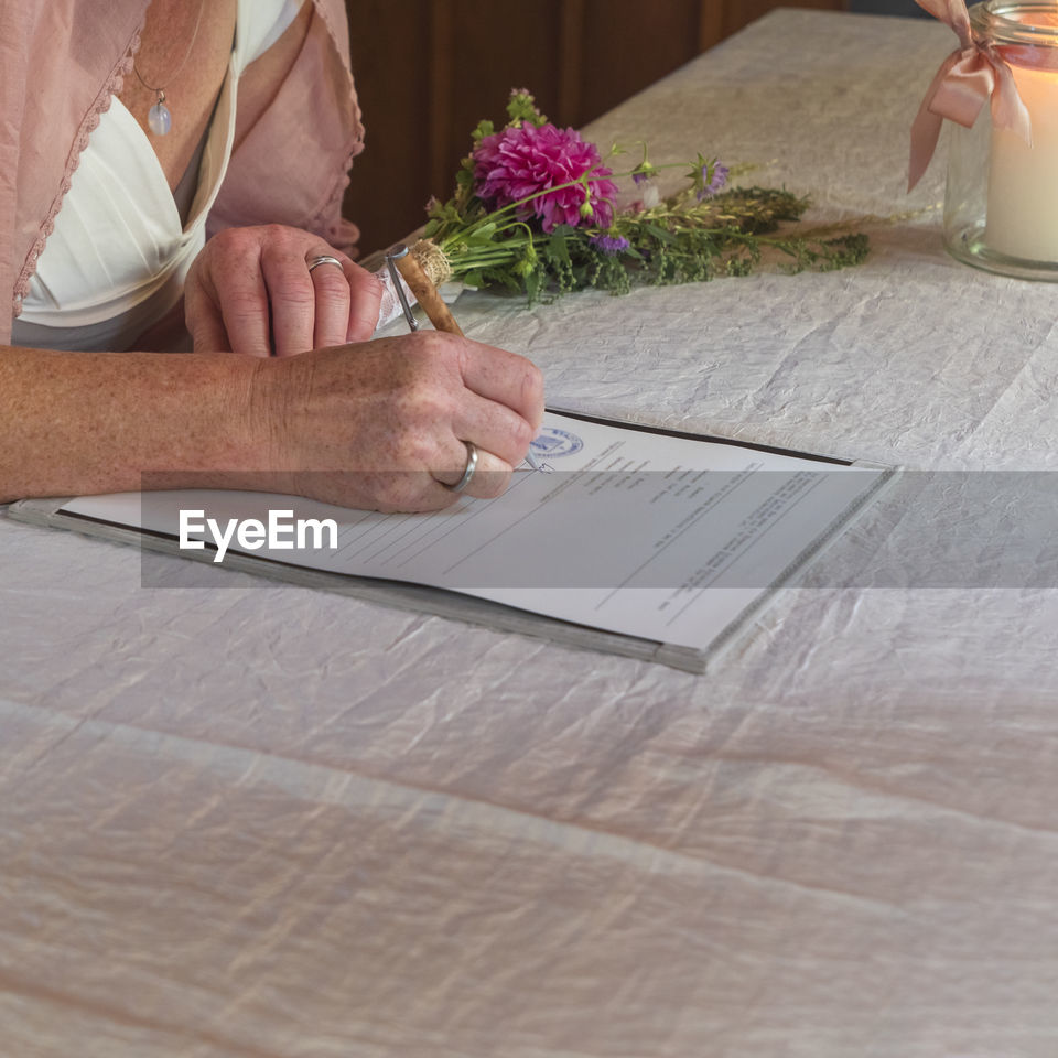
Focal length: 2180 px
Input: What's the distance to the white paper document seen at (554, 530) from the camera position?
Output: 71.9 cm
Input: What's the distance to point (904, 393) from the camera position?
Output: 82.7 cm
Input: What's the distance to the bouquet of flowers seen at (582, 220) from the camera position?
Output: 95.8 cm
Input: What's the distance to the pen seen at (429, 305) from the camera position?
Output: 82.6 cm
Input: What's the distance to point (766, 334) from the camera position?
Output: 89.3 cm
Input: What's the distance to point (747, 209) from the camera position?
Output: 102.5 cm
